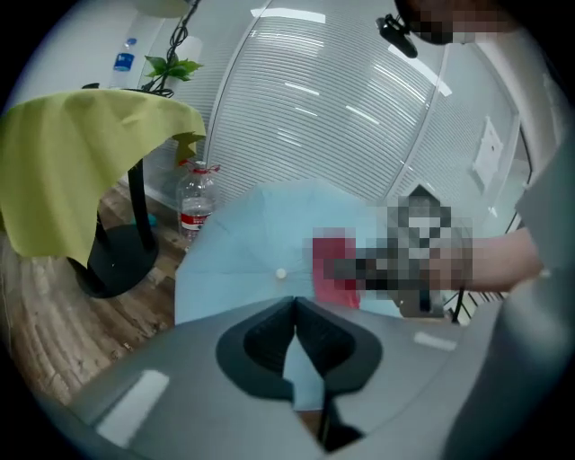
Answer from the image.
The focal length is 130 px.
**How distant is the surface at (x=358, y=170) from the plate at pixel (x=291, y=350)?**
Can't see any plate.

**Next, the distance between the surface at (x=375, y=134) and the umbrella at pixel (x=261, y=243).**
80.6 cm.

